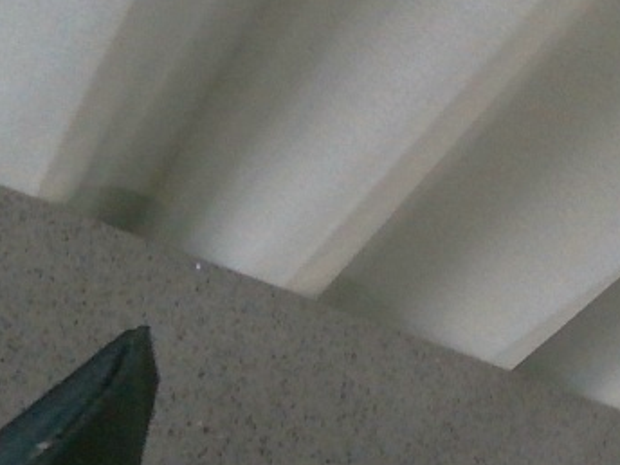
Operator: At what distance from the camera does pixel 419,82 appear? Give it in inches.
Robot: 12.3 inches.
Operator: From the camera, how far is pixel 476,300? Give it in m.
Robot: 0.447 meters.
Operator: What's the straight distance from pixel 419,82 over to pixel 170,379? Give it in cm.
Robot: 16.8 centimeters.
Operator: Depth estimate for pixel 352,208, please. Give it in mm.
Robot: 362 millimeters.
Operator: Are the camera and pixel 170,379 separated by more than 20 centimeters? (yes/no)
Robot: Yes.
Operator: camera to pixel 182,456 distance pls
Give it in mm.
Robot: 291 millimeters.
